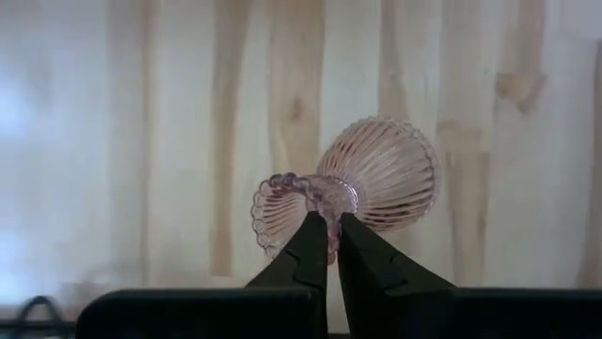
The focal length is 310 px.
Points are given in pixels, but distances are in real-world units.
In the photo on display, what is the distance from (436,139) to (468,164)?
0.120ft

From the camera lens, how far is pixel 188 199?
0.26 m

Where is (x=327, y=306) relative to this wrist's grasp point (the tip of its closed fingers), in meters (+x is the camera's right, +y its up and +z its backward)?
(0.011, -0.096, -0.152)

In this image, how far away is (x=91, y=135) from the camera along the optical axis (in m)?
0.25

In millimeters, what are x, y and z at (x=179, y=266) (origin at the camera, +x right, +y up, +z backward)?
(-105, -80, -256)

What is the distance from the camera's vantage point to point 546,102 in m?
0.26

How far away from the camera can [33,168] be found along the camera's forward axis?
0.25 m

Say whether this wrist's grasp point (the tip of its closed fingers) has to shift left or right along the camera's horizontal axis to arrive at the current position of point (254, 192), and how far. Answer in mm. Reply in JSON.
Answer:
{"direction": "left", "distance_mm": 52}

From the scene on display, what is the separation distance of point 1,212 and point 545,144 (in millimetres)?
464

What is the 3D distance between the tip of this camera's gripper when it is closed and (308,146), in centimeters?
16.0

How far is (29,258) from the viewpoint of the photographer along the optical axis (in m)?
0.25

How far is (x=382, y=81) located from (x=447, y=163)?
0.09 m

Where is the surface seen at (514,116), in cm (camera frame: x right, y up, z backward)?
(18.5, 4.9, -26.4)

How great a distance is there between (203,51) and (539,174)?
12.31 inches

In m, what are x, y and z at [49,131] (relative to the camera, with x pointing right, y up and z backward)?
(-0.212, 0.034, -0.251)

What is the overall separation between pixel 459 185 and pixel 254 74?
205mm

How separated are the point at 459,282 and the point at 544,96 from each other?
0.18 m

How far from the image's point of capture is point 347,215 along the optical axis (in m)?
0.10

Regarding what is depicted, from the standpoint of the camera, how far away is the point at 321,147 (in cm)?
26.4

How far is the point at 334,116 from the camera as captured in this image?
0.27m

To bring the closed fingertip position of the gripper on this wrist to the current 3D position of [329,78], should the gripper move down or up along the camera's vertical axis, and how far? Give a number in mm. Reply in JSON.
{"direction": "up", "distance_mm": 101}

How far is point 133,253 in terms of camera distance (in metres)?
0.25
